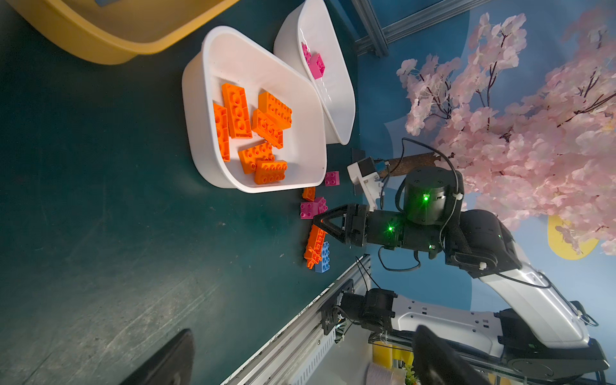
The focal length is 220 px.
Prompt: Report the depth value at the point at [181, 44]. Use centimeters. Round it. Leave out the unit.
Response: 24

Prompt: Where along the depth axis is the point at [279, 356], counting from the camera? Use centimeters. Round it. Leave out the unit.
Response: 38

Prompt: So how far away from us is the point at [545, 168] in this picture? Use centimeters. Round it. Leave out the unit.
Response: 43

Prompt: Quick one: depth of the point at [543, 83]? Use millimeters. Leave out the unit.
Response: 552

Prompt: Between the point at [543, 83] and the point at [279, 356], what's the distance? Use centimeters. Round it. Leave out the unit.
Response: 87

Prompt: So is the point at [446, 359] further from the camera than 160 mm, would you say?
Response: No

